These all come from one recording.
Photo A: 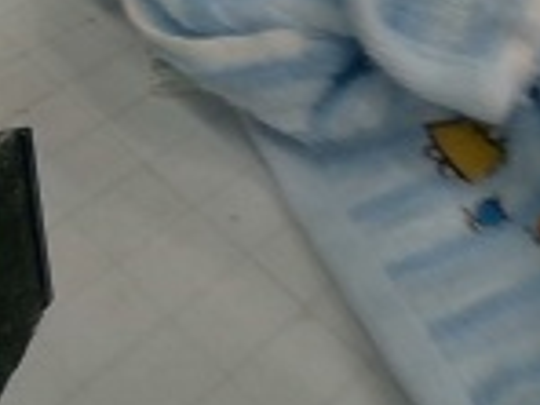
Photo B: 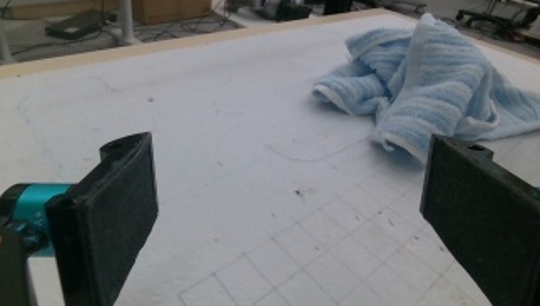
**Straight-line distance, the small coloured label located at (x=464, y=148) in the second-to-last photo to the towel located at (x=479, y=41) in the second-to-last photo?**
My estimate is 1.8 inches.

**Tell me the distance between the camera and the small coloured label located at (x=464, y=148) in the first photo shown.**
Maybe 8.2 inches.

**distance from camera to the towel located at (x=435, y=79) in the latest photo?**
It's roughly 11.3 inches from the lens.

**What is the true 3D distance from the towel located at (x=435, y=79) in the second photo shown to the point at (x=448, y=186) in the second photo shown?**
That's roughly 8.8 inches.

